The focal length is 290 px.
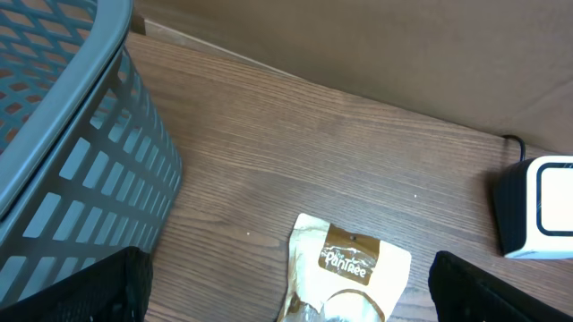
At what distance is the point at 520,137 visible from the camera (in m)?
0.437

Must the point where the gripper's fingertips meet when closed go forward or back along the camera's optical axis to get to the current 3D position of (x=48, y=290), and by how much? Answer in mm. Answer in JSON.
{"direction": "back", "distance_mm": 31}

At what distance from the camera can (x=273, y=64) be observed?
1.701 feet

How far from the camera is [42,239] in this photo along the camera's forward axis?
0.166 metres

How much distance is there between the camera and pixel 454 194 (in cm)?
41.6

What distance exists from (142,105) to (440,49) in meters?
0.346

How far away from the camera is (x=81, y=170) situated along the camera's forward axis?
0.179 metres

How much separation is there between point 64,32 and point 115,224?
21.0cm

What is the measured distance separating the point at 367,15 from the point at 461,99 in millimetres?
186

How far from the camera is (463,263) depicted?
0.269 ft

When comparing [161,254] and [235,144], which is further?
[235,144]

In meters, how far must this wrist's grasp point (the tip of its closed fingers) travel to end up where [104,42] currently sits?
0.152

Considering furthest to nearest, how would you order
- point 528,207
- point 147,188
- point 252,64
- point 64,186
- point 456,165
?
1. point 252,64
2. point 456,165
3. point 528,207
4. point 147,188
5. point 64,186

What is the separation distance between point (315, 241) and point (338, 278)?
5.2 centimetres

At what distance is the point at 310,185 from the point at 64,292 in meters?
0.364

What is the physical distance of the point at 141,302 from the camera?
0.096 metres

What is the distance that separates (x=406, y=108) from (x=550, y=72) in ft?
0.580

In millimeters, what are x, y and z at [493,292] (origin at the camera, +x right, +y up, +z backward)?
(49, -31, -68)

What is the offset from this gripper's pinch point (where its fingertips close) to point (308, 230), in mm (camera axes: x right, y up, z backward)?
(28, -56, -288)

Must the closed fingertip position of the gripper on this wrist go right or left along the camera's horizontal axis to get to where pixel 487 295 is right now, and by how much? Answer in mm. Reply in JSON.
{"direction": "right", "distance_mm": 49}

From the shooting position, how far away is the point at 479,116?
1.421 feet

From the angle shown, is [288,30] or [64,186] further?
[288,30]

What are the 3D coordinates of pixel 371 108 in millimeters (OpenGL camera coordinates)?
(134, 85, -466)

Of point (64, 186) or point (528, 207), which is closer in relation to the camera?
point (64, 186)

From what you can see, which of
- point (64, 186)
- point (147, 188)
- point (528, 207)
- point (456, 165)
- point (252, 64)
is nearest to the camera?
point (64, 186)

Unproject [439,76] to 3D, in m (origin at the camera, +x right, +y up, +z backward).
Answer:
(0.209, 0.118, -0.398)

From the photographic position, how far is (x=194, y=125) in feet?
1.478
